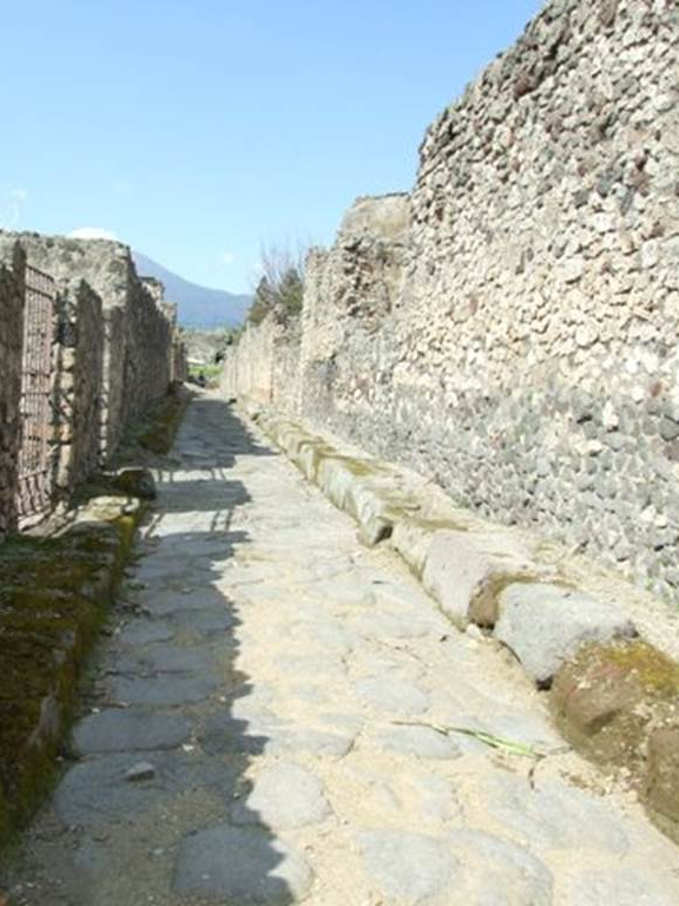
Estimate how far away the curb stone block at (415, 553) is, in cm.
637.9
